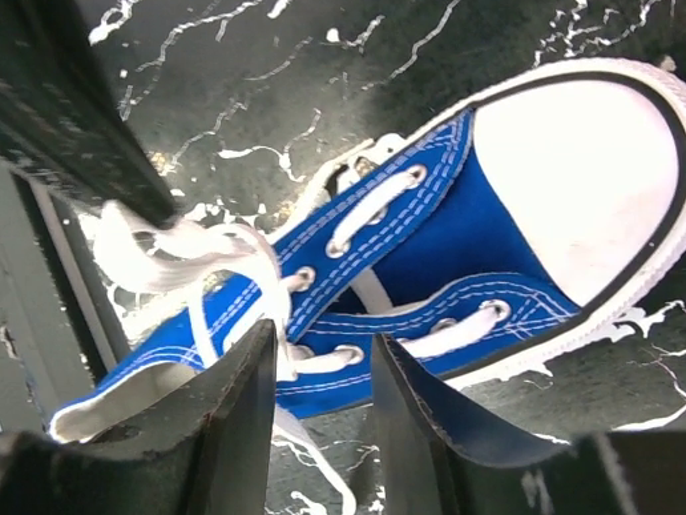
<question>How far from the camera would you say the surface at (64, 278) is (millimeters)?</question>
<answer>332 mm</answer>
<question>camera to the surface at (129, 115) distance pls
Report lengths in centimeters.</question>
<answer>28.9 cm</answer>
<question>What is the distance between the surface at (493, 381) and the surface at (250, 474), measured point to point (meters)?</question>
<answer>0.123 m</answer>
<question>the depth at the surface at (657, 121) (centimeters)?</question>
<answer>14.1 cm</answer>
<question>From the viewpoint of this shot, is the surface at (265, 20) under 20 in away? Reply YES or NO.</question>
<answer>YES</answer>
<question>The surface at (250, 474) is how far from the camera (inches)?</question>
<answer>4.4 in</answer>
